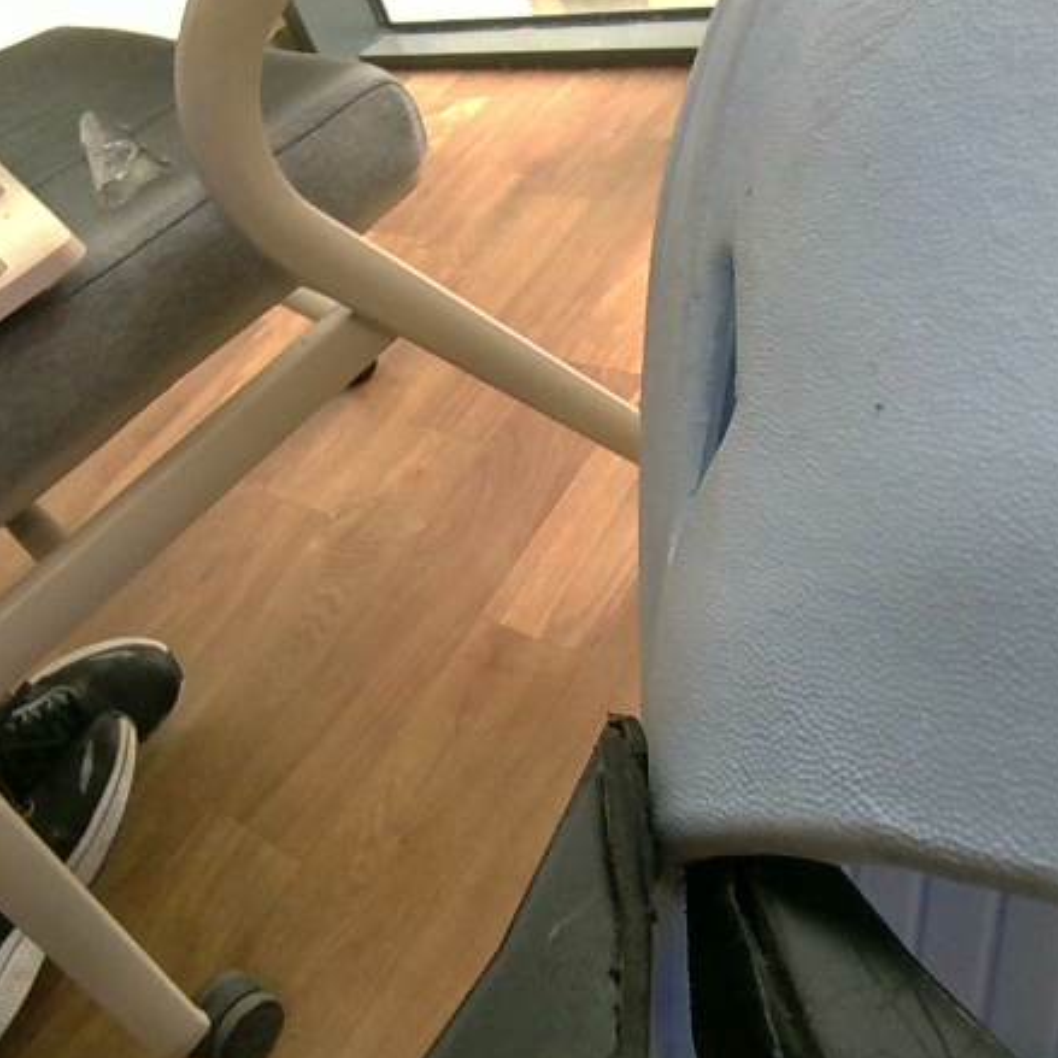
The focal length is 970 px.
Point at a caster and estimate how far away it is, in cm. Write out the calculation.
Location: (247, 1015)
Opposite edges: (206, 1011), (276, 1039)
Apparent span = √((276 − 206)² + (1039 − 1011)²) = 75 px
Physical span ≈ 5.1 cm
Depth = focal length × physical span / apparent span = 970 × 5.1 / 75 = 66.0 cm
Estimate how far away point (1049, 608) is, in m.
0.061
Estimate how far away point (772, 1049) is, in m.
0.063
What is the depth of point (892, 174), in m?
0.075
